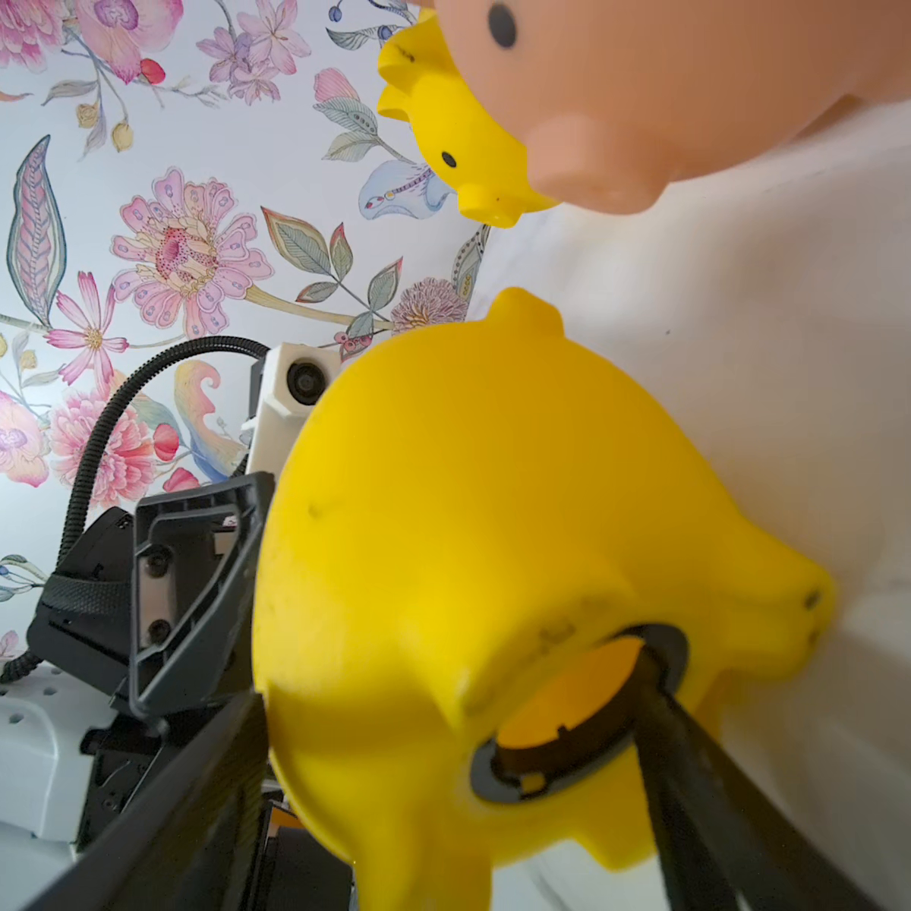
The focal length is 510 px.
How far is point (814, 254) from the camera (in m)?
0.11
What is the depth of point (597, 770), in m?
0.09
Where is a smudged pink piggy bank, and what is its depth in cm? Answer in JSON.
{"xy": [642, 92], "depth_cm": 8.9}
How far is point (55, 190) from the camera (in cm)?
48.8
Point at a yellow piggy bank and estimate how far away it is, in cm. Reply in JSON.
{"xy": [480, 514], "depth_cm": 7.2}
